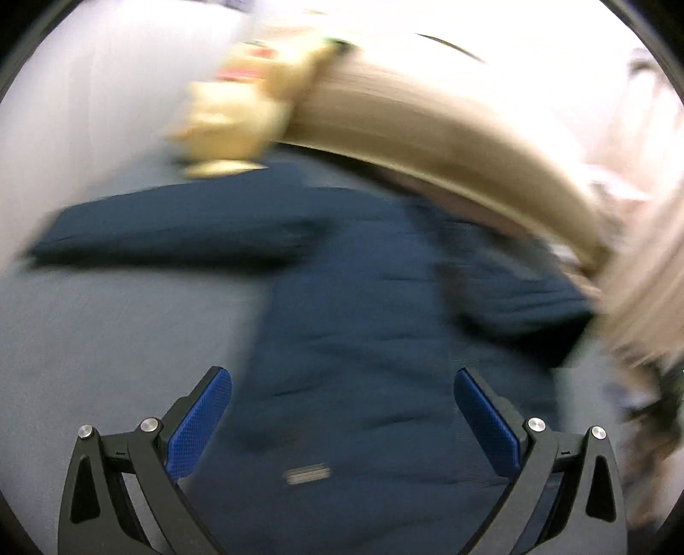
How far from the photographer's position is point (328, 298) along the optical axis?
0.257 m

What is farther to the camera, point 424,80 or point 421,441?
point 424,80

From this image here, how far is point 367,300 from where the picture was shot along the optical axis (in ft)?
0.896

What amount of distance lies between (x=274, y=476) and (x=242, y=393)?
67mm

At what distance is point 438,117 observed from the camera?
44.6cm

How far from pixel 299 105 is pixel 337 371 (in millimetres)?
563

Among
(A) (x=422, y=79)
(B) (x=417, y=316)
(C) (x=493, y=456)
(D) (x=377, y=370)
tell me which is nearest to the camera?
(C) (x=493, y=456)

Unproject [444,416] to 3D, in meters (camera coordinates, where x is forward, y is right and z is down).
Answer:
(0.212, 0.093, 0.112)

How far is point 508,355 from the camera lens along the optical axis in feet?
0.986

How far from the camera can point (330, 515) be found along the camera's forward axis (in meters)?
0.129

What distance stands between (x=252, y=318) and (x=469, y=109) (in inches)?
24.17

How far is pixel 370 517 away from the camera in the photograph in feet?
0.441

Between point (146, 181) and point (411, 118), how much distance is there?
524 mm

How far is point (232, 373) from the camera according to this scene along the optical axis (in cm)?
18.6

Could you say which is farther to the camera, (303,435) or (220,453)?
(303,435)

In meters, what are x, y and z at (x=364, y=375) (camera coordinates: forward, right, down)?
(0.216, 0.018, 0.068)

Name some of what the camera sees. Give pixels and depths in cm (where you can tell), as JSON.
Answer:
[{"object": "navy quilted jacket", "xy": [368, 324], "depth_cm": 25.3}, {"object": "grey bed cover", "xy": [107, 341]}]

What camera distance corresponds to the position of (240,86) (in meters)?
0.308
